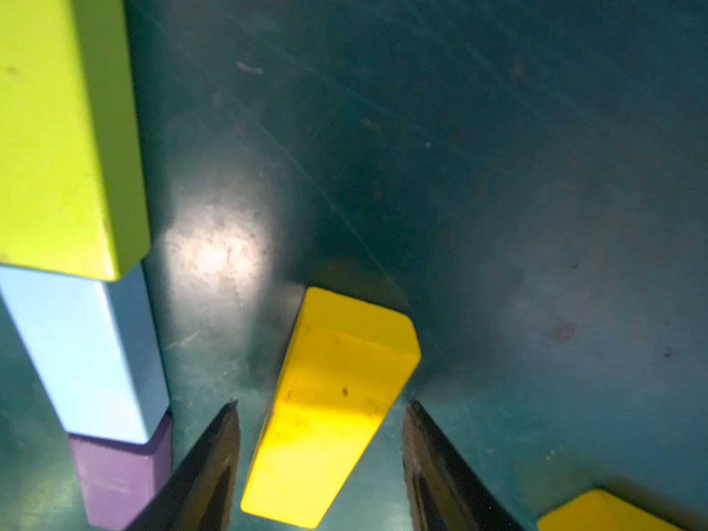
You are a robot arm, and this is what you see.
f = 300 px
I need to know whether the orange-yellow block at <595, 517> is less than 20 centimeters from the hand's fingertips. yes
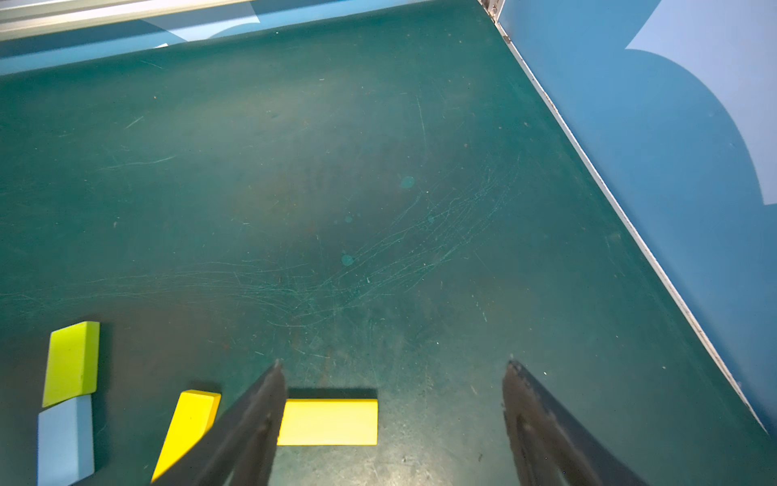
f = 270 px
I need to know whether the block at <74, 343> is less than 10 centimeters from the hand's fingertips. no
